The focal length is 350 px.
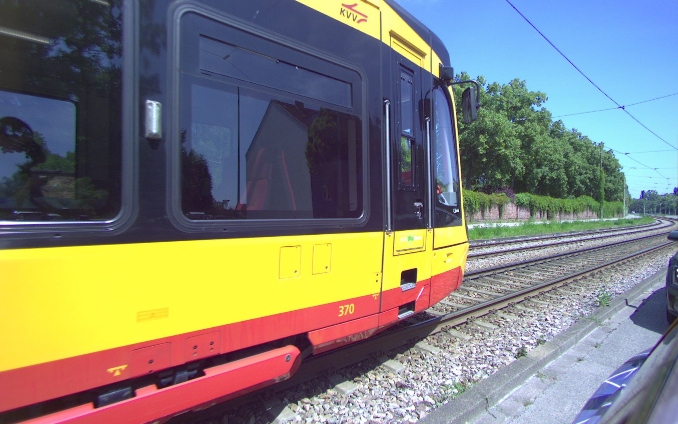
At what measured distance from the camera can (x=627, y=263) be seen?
10212mm

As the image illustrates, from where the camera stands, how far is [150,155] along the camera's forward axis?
414 centimetres

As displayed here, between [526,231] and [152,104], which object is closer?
[152,104]

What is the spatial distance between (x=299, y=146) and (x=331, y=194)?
34.0 inches

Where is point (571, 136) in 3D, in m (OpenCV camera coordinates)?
(41.14, -11.95, 60.82)

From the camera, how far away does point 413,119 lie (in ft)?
11.5

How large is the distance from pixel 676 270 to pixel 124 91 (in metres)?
6.13

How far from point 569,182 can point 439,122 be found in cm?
6931

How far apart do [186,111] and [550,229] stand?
23.5m

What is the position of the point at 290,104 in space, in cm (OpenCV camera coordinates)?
(-31, -71, 248)

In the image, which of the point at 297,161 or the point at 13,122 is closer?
the point at 13,122

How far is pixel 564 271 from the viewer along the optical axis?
896 centimetres

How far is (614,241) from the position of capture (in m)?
17.4

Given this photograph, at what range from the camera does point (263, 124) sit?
4.96m

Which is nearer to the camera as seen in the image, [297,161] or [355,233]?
[355,233]

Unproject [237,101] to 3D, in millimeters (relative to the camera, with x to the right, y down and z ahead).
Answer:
(-596, -629, 2155)

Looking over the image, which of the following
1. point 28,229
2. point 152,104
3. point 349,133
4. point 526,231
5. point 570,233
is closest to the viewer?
point 28,229

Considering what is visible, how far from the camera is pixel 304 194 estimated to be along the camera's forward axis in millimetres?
3428

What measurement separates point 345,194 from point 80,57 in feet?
5.68

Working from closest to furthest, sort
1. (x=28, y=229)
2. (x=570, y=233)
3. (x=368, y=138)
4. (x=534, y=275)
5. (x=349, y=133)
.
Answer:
(x=28, y=229) < (x=349, y=133) < (x=368, y=138) < (x=534, y=275) < (x=570, y=233)

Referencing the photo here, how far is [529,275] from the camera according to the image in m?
8.44

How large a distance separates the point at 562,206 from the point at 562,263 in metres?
41.6

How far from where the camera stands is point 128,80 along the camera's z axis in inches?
70.5
